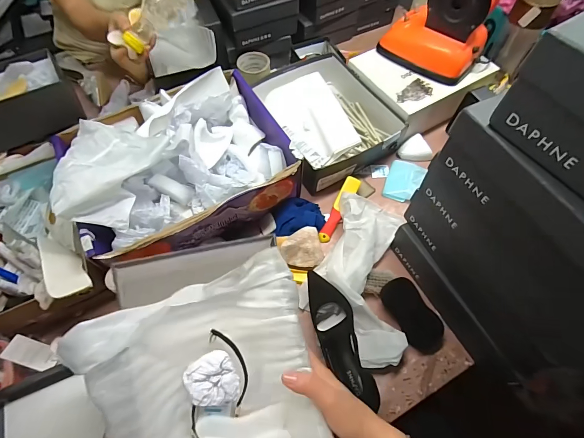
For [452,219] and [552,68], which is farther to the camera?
[452,219]

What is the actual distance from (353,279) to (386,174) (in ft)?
0.978

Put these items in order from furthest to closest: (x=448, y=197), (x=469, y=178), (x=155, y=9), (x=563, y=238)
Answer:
(x=155, y=9) > (x=448, y=197) > (x=469, y=178) > (x=563, y=238)

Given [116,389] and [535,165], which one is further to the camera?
[535,165]

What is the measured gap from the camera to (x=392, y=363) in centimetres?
54.6

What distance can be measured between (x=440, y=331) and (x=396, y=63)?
0.612 m

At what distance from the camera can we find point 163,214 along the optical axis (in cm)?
58.3

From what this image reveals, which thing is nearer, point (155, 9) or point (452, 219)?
point (452, 219)

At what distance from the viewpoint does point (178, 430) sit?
1.060ft

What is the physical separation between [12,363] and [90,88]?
2.098ft

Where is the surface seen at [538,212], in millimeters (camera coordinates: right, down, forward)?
(251, -7, 329)

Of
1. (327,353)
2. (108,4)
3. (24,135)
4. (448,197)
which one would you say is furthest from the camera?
(108,4)

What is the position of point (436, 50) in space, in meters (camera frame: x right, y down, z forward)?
(0.331, -0.385, 0.741)

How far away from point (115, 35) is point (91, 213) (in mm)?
349

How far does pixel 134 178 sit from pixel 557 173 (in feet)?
2.117

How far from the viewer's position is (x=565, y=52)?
258 mm

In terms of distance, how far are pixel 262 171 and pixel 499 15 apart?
0.728 metres

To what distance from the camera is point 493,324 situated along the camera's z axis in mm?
496

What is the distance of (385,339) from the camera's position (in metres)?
0.561

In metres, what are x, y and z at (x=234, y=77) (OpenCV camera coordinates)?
(-0.128, -0.316, 0.724)

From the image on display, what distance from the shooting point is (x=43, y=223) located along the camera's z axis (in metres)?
0.664

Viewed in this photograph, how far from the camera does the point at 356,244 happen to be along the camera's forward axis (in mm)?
622

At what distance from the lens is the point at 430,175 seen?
49.2 cm
